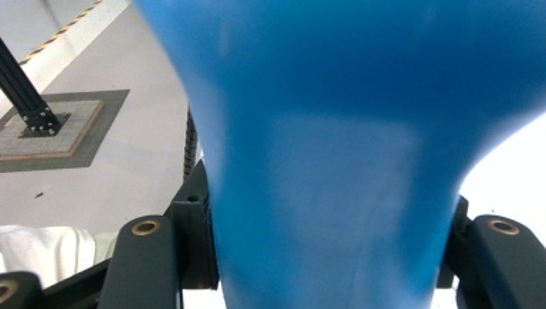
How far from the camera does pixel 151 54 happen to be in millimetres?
2060

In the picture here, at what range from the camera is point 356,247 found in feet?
0.200

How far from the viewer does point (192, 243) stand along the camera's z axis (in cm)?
7.9

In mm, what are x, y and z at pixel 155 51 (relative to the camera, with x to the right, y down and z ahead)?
(-799, -699, 2093)

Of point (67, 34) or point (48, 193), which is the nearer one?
point (48, 193)

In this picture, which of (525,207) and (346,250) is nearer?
(346,250)

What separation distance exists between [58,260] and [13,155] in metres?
1.377

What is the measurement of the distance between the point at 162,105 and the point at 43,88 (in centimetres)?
80.4

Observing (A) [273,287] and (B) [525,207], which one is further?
(B) [525,207]

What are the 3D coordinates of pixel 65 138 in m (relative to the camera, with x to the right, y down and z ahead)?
(-0.974, -0.077, 1.450)

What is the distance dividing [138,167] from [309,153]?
1369 millimetres

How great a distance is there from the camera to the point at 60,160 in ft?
4.415

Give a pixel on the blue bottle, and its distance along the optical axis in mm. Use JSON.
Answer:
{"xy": [332, 126], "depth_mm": 48}

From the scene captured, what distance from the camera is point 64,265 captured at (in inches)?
14.15

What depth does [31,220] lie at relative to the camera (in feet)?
3.706

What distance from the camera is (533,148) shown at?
1.133 feet

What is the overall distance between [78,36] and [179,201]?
9.314 ft

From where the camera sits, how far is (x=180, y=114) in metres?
1.556
